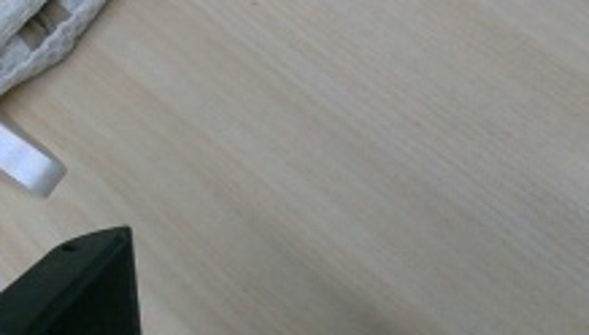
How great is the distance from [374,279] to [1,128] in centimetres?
11.5

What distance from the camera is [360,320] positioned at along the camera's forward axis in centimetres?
15.1

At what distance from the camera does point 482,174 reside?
0.160 meters

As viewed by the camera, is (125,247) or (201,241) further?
(201,241)

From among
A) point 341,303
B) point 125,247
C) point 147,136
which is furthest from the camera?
point 147,136

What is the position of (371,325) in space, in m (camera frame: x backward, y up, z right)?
(-0.151, -0.042, 0.020)

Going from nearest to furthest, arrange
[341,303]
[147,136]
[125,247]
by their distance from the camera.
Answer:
[125,247] → [341,303] → [147,136]

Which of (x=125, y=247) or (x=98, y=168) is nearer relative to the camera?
(x=125, y=247)

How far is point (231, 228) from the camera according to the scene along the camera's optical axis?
163 mm

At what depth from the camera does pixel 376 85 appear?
0.171m

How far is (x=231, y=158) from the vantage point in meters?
0.169

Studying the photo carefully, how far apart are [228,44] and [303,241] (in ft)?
0.212

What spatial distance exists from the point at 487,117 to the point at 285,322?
0.262 feet

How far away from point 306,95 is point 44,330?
0.385 feet

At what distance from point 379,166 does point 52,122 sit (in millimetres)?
98

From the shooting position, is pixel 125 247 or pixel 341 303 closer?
pixel 125 247

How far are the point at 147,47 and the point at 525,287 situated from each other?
0.425 ft

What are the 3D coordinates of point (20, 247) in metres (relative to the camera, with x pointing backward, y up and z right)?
(-0.169, -0.023, -0.078)

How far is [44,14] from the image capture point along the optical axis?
183 mm

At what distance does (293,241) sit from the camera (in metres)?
0.160

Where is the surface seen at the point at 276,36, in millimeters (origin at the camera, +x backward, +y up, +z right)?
(-180, 38, -5)

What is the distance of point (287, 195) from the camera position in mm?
164

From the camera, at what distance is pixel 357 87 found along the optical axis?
0.563 ft
